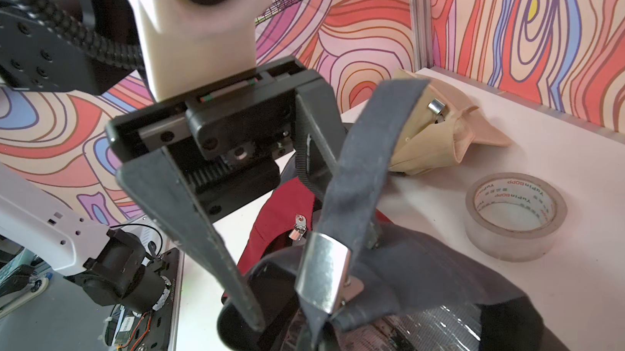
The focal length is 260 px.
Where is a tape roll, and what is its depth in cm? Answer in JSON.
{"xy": [517, 209], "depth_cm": 35.5}
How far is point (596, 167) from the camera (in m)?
0.356
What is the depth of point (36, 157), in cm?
56.3
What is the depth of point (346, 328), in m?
0.093
